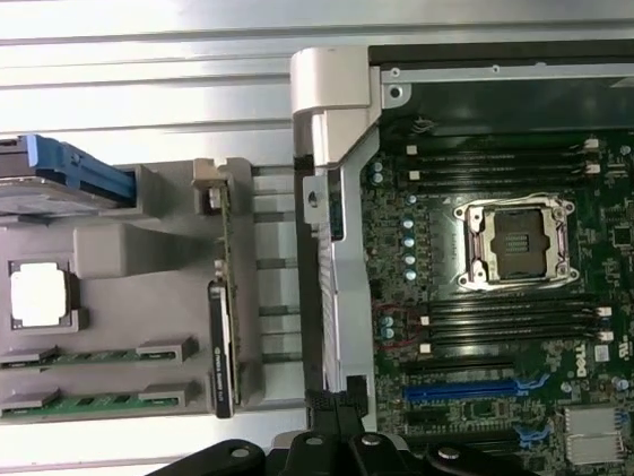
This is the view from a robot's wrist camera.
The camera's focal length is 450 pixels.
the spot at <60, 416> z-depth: 36.6 centimetres
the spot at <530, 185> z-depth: 36.9 centimetres
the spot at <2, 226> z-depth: 35.5 centimetres
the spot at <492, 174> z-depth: 36.8 centimetres
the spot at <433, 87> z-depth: 22.7 centimetres
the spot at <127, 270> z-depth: 23.4 centimetres
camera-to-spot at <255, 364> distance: 37.1 centimetres
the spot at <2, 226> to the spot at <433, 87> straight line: 34.6 centimetres
